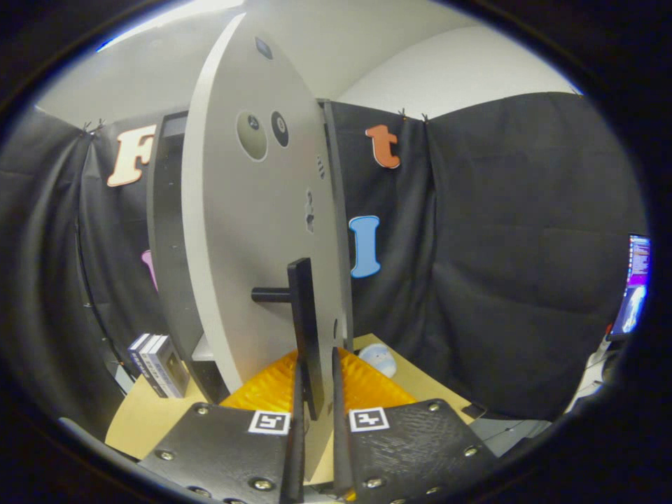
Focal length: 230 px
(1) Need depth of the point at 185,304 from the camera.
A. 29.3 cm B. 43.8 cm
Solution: B
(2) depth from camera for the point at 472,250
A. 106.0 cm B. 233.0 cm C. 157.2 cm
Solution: A
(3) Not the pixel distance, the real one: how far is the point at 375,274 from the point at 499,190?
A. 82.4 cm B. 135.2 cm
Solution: A
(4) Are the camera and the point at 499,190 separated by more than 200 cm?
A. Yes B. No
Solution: B
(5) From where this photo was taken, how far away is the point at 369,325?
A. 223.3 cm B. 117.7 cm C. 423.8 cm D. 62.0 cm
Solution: B
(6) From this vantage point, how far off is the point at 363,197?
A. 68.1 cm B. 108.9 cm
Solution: B
